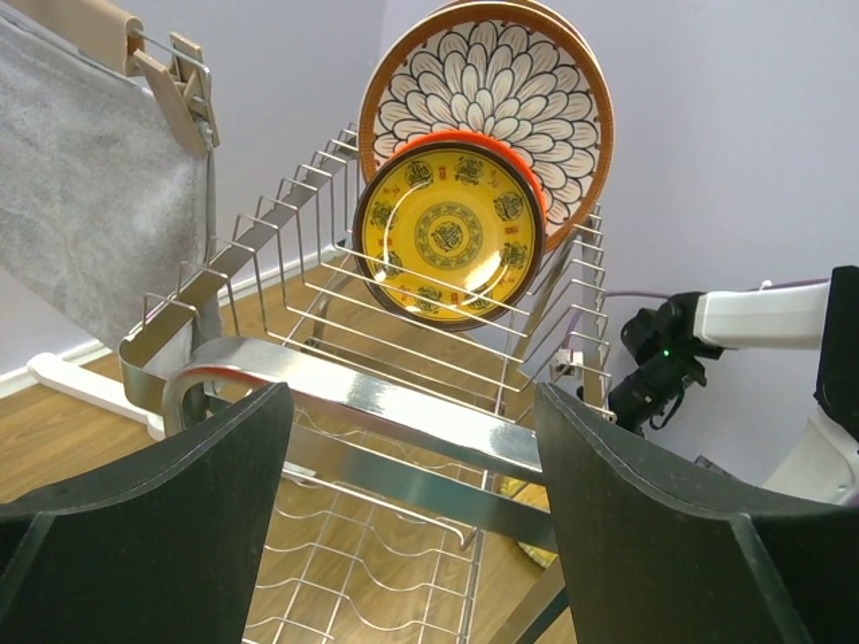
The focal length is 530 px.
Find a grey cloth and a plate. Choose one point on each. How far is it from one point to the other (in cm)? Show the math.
Grey cloth: at (105, 208), depth ≈ 34.5 cm
Plate: at (448, 220), depth ≈ 42.6 cm
Offset across the image ≈ 23.0 cm
Depth offset = 42.6 − 34.5 = 8.1 cm
Total distance = √(offset across the image² + depth offset²) = √(23.0² + 8.1²) = 24.4 cm
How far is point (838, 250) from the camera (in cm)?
60.6
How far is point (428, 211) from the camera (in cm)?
42.6
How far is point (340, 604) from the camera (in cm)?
50.1
